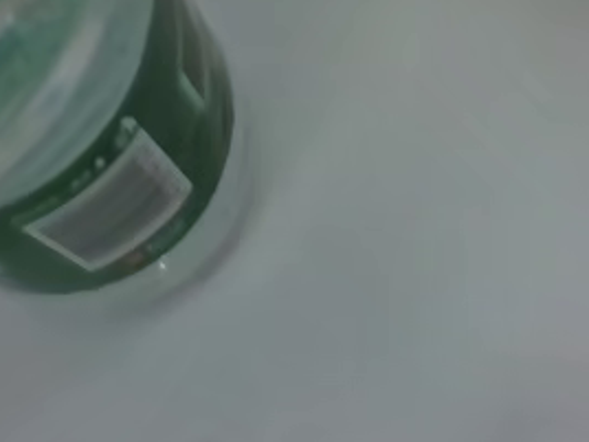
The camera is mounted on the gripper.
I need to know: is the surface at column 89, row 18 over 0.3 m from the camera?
no
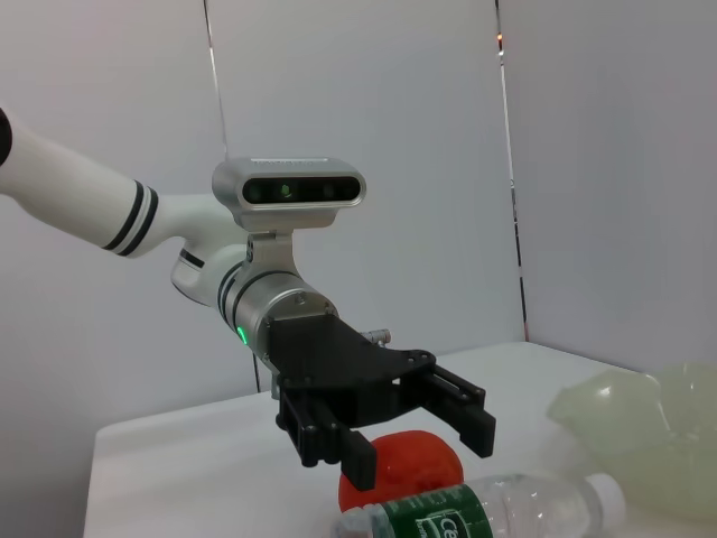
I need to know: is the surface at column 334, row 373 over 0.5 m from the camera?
no
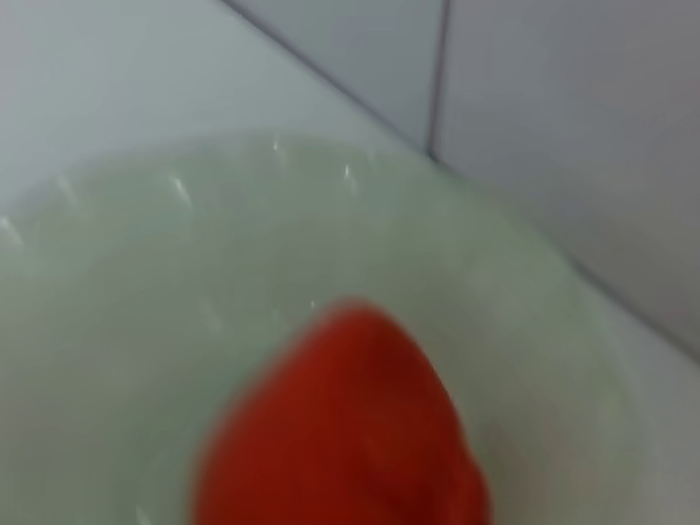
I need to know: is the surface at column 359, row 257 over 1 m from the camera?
no
